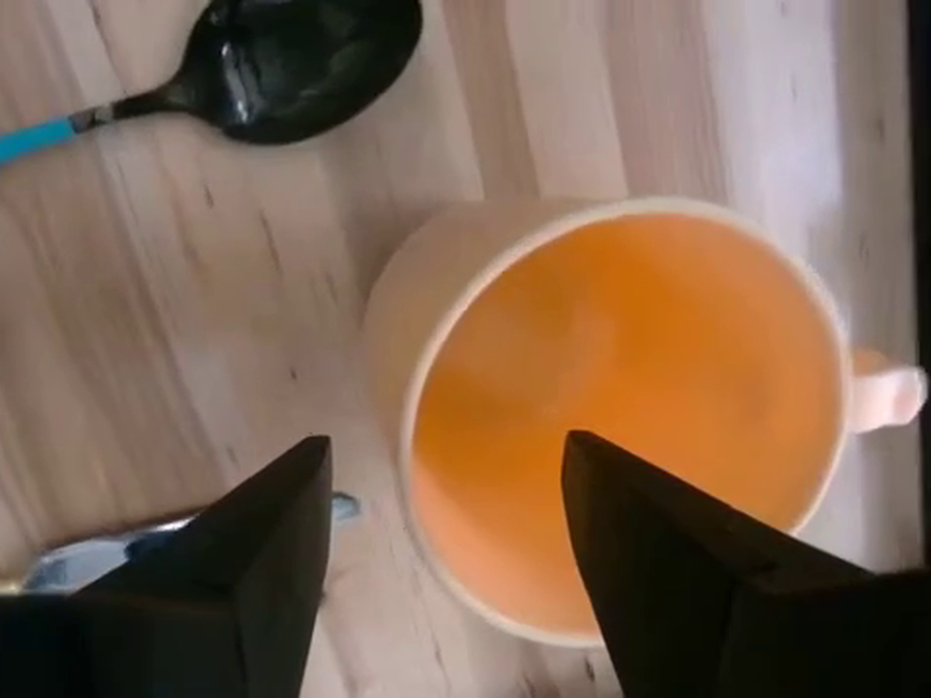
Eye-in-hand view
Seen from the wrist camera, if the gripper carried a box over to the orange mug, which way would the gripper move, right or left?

right

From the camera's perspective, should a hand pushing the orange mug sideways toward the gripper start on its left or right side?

right

